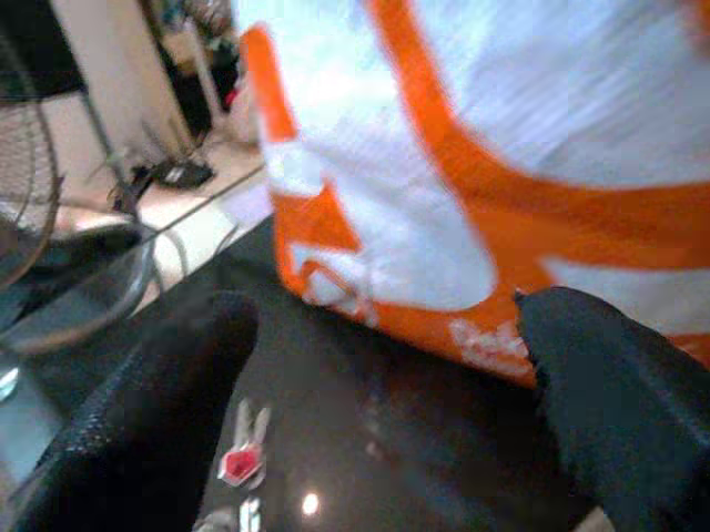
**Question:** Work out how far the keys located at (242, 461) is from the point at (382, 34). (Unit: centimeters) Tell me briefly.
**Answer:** distance from the keys located at (242, 461) to the point at (382, 34) is roughly 21.8 centimeters

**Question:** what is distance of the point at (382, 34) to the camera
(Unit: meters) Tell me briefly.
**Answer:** In this image, the depth of the point at (382, 34) is roughly 0.156 meters.

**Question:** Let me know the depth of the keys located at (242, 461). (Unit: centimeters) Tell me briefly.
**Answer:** The camera sees the keys located at (242, 461) at a depth of 24.1 centimeters.

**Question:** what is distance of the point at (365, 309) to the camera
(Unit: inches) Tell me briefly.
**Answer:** The point at (365, 309) has a depth from the camera of 10.2 inches.

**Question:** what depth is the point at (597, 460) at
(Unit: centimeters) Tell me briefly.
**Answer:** The camera sees the point at (597, 460) at a depth of 7.4 centimeters.

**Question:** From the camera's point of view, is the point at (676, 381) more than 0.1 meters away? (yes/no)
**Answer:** No.

